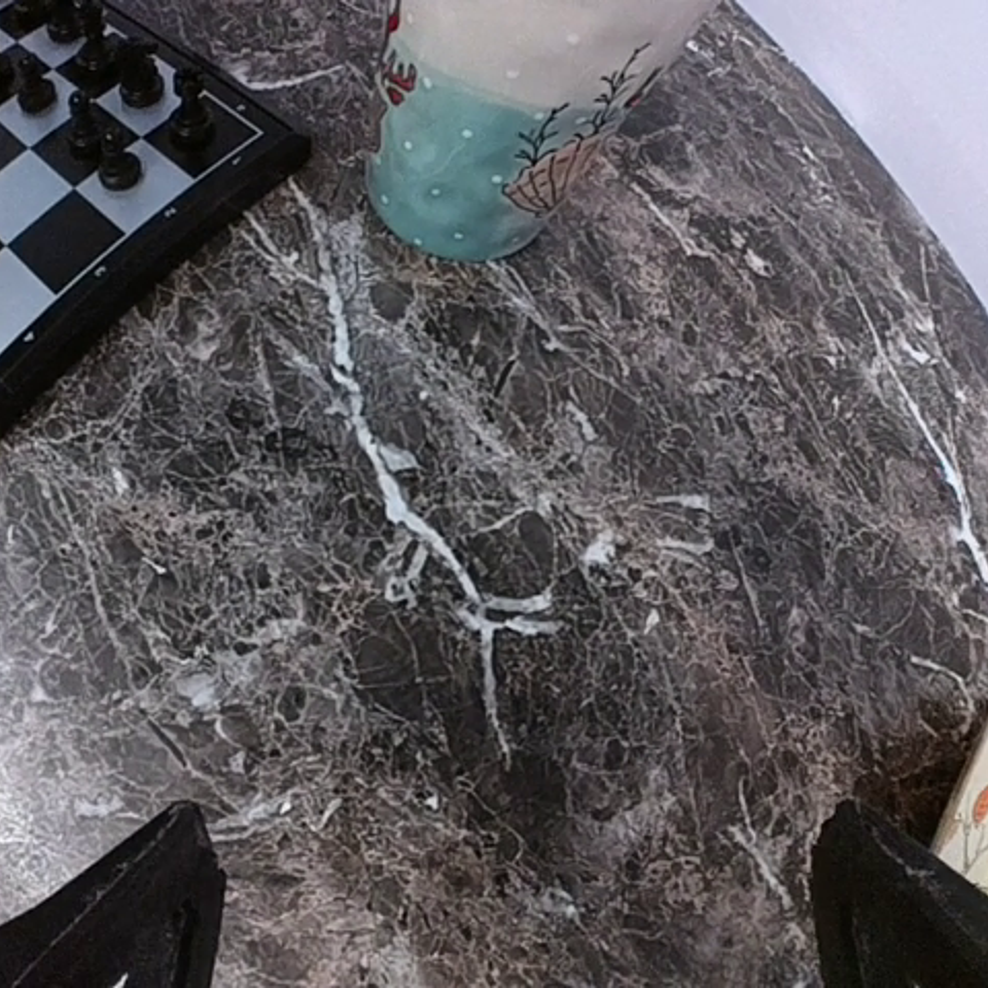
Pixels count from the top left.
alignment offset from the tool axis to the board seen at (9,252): 6.7 inches to the left and 3.2 inches up
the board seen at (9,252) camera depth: 7.3 inches
